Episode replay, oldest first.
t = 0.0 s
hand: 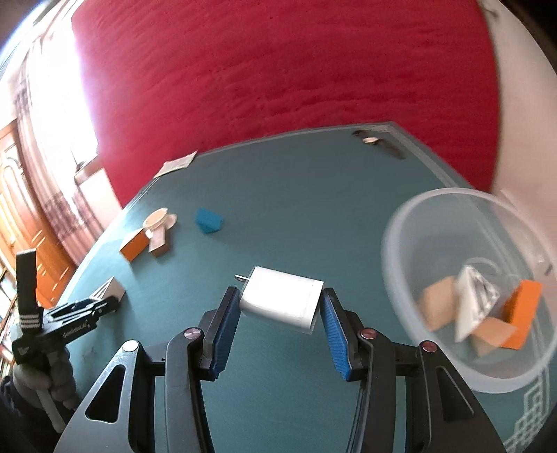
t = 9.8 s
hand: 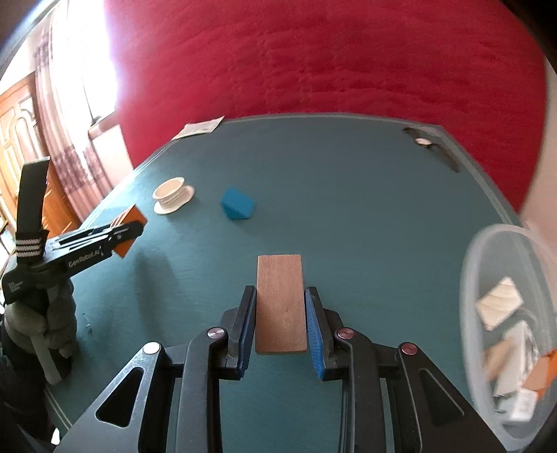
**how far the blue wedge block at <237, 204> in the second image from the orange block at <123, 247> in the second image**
The estimated distance from the orange block at <123, 247> in the second image to the blue wedge block at <237, 204> in the second image is 14.1 cm.

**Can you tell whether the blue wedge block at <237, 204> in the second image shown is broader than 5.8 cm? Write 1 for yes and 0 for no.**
0

